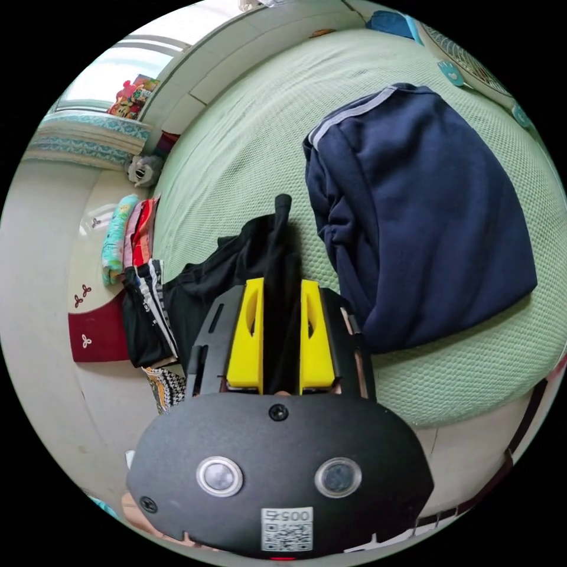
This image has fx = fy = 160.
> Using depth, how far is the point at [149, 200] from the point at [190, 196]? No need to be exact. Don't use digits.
seventy-four centimetres
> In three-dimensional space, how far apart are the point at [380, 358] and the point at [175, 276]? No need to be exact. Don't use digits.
sixty centimetres
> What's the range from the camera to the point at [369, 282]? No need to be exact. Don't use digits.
fifteen centimetres
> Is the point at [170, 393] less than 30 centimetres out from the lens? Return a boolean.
false
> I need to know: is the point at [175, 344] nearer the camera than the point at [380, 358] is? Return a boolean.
false
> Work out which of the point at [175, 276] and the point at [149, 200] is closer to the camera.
the point at [175, 276]
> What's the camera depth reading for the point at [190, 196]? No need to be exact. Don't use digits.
forty-seven centimetres
